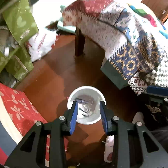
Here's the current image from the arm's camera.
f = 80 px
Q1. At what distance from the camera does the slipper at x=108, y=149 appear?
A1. approximately 0.35 metres

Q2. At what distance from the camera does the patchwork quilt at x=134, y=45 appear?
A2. approximately 0.21 metres

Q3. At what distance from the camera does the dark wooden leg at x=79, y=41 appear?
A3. approximately 0.48 metres

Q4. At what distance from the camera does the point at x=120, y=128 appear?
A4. approximately 0.06 metres

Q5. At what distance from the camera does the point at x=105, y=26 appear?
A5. approximately 0.24 metres

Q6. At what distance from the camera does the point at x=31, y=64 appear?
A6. approximately 0.56 metres

